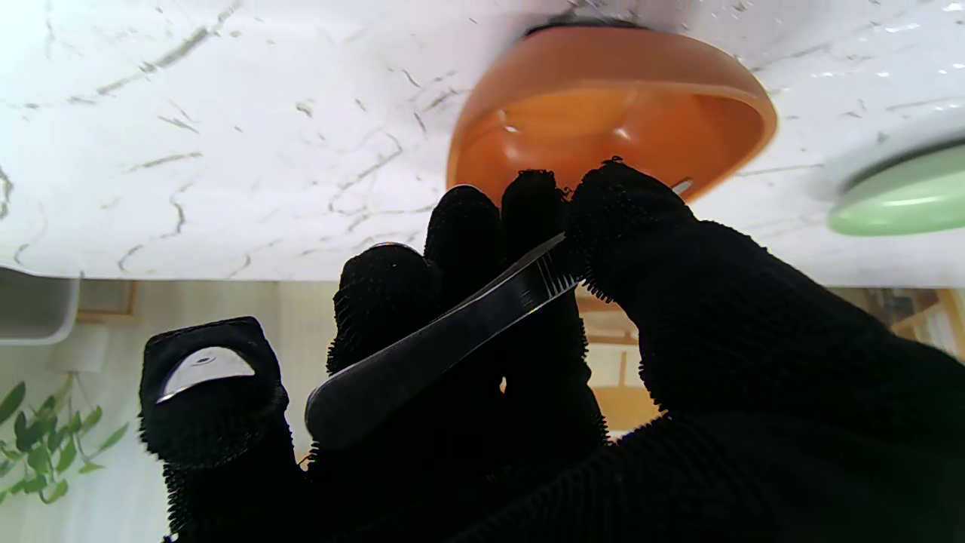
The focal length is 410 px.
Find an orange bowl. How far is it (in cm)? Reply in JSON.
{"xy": [635, 102], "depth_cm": 14.3}
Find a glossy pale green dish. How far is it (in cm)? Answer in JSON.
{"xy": [926, 212], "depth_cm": 22.1}
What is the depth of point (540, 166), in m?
0.17
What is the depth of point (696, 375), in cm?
6.2
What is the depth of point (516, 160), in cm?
16.6
